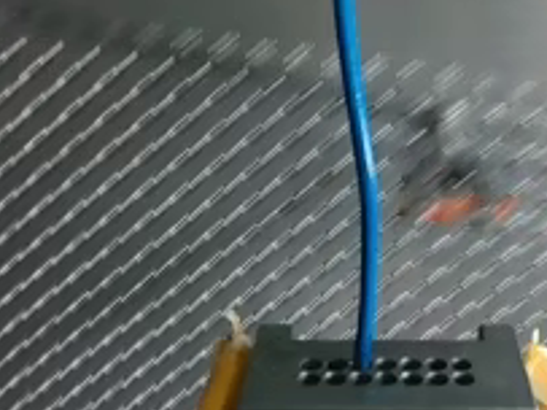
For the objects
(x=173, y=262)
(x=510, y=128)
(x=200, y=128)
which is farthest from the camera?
(x=173, y=262)

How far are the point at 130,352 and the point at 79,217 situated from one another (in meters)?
0.090

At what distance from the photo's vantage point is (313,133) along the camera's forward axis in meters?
0.448

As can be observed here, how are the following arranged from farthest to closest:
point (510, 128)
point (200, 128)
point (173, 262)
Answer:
point (173, 262) > point (200, 128) > point (510, 128)

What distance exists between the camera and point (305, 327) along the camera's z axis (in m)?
0.488

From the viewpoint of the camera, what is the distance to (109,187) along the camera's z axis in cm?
48.0

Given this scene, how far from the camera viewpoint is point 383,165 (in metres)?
0.447

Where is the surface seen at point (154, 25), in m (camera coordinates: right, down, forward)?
(-0.061, -0.094, 0.445)

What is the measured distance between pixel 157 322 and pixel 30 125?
0.134 meters

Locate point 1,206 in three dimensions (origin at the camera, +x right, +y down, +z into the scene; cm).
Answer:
(-15.6, 0.2, 49.7)

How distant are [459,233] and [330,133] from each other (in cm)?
9.2

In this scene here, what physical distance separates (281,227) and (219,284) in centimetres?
5.3

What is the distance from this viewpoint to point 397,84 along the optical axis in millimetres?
432

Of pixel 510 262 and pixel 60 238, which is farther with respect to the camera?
pixel 60 238

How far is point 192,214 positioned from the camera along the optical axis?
1.564 feet

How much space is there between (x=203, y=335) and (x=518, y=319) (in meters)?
0.191

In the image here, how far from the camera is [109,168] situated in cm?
47.6

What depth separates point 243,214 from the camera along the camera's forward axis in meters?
0.471

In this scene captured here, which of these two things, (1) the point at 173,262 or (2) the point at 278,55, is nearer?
(2) the point at 278,55

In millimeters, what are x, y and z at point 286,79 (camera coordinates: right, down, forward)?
(8, -67, 442)

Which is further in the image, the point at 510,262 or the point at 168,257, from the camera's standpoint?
the point at 168,257

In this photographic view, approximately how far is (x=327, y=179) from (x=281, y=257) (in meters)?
0.056

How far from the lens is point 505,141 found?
0.431 metres
